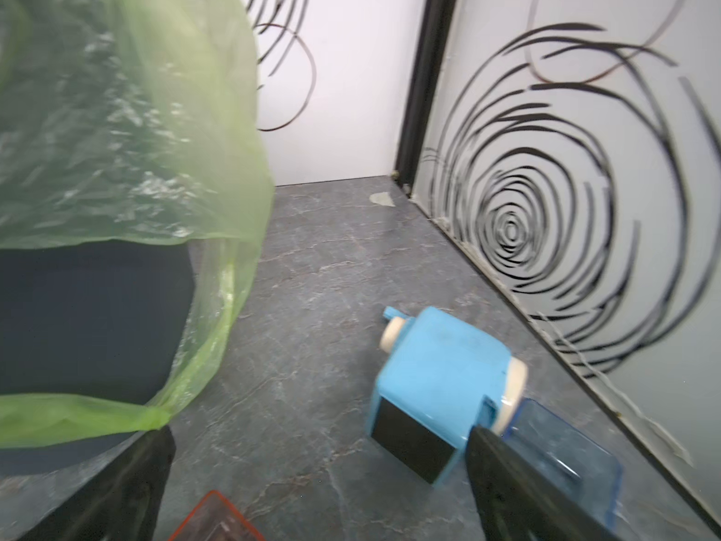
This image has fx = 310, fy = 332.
the spot at pixel column 258, row 451 distance from viewpoint (centimeters) = 18.2
closest to lens, the spot at pixel column 679, row 316 or the red tray seen at column 212, row 521 = red tray seen at column 212, row 521
closest to lens, the spot at pixel column 582, row 448 or the spot at pixel column 507, row 107 = spot at pixel column 582, row 448
direct distance the red tray seen at column 212, row 521–the spot at pixel column 582, row 448 (centimeters) = 21.9
camera-to-spot at pixel column 620, row 163 distance (centimeters) = 26.3
the spot at pixel column 566, row 107 to the spot at pixel column 679, row 316 dist (centimeters) = 17.3
